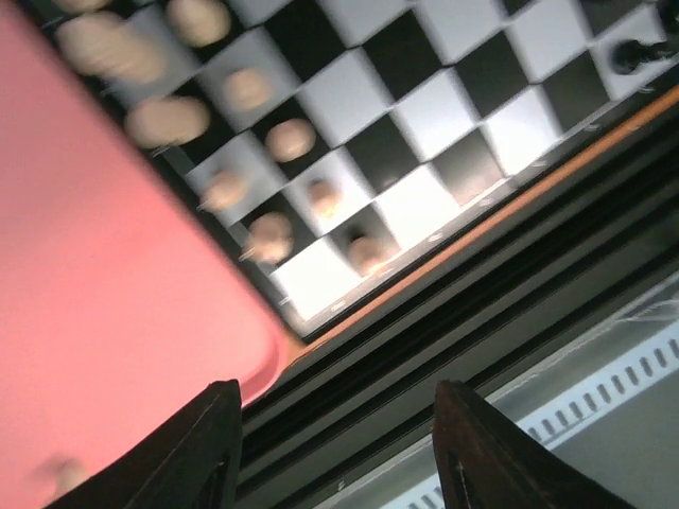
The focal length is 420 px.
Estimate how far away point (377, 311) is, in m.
0.242
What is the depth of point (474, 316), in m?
0.252
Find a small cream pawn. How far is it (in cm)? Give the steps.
Pixel: (270, 241)
Endpoints: (264, 261), (277, 213)
Span in pixels = √((277 − 264)² + (261 − 213)²) = 50 px
Physical span ≈ 2.6 cm
Depth = focal length × physical span / span in pixels = 420 × 2.6 / 50 = 21.8 cm
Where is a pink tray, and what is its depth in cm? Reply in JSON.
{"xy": [125, 313], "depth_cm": 22.5}
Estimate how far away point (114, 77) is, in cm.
18.0
